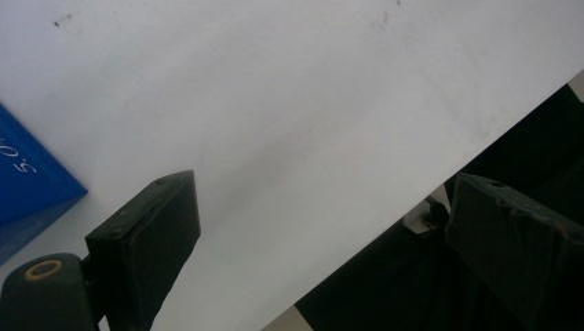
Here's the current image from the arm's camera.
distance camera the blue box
From where the picture was taken, the blue box is about 13.9 cm away.
